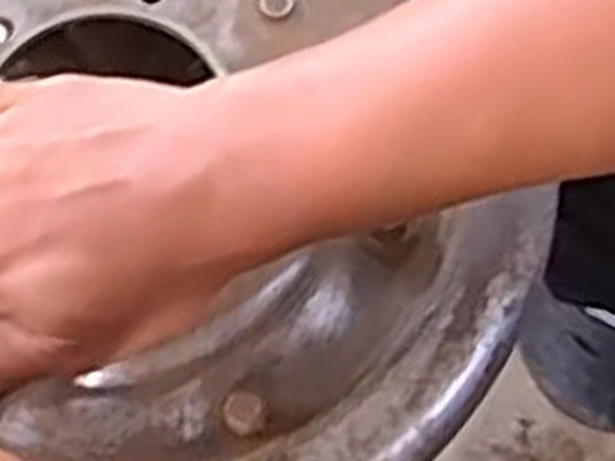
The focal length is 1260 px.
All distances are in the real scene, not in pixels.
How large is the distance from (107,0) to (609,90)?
197 mm

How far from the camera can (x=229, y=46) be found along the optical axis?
44.5 centimetres

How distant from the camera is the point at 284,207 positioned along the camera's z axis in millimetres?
360

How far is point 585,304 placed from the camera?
71.0cm

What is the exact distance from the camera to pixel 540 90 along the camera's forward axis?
1.097 ft

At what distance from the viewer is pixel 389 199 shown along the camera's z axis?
35.5 cm

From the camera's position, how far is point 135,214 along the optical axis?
0.366m

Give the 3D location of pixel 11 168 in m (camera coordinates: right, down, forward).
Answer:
(-0.091, -0.019, 0.378)

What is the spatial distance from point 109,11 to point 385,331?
15.1 centimetres

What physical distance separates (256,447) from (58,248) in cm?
9.6

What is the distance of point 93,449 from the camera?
413 mm

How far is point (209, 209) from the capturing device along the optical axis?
36.2 centimetres

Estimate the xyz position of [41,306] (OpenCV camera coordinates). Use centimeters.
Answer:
(-8.0, 2.3, 37.4)

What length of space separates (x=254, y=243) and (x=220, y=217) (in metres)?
0.013

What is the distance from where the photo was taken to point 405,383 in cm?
40.3

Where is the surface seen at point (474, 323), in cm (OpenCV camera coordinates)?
(5.2, 2.9, 40.8)
